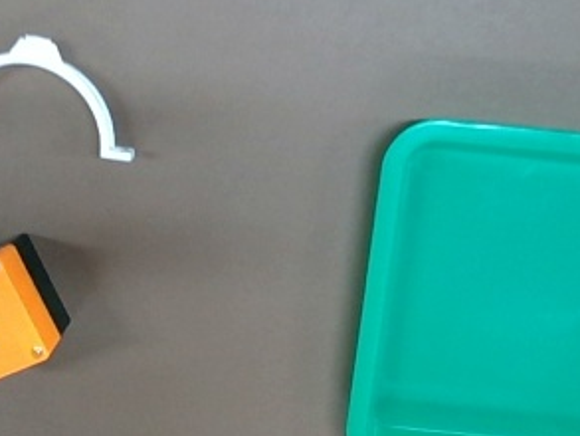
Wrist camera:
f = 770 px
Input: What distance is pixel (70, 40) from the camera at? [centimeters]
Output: It's 51.5 centimeters away.
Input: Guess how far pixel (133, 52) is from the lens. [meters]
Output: 0.519 meters, roughly.
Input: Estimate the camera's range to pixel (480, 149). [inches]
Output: Estimated at 21.3 inches.
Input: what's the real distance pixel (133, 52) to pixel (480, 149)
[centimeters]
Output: About 24.9 centimeters, straight-line.
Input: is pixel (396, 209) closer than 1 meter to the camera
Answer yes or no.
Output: yes
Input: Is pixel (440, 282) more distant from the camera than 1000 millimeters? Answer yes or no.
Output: no
